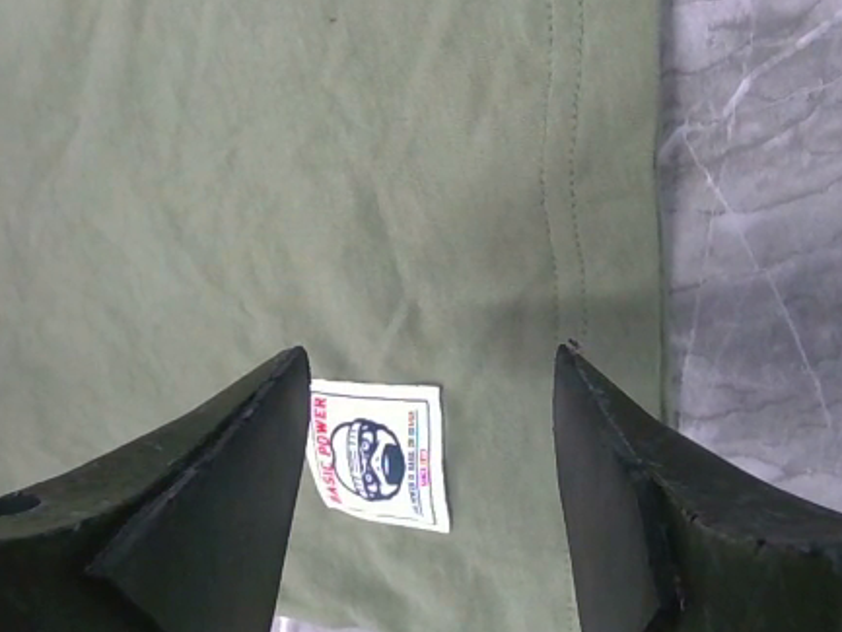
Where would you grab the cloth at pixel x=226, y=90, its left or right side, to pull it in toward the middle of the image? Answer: right
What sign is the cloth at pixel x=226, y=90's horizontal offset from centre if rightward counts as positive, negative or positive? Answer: negative
